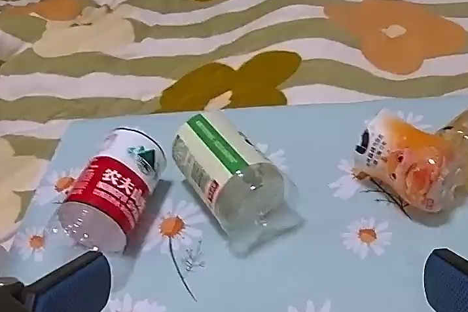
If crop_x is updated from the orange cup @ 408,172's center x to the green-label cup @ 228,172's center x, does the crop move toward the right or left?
left

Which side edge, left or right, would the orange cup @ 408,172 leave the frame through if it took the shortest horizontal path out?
right

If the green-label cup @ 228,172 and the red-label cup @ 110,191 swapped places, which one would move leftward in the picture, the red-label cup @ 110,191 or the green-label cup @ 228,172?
the green-label cup

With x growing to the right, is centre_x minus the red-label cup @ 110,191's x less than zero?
no

